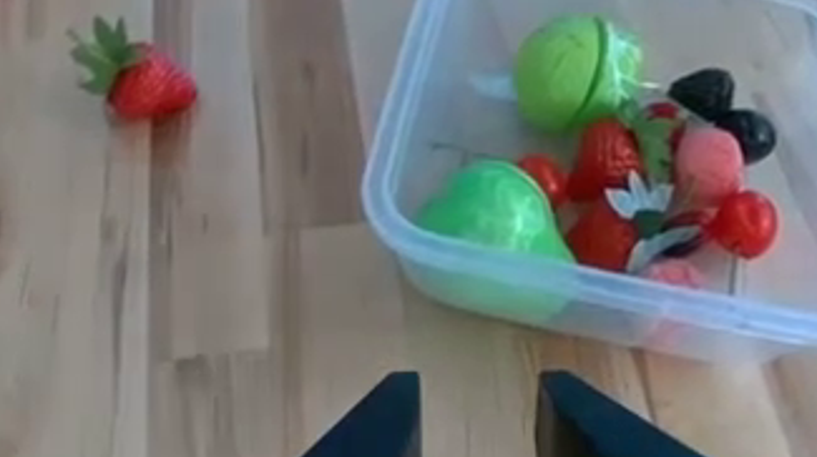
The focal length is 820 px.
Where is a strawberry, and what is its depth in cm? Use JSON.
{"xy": [142, 84], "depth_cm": 32.9}
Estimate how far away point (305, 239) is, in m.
0.313
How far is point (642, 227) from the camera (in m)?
0.307
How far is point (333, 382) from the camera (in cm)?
28.7
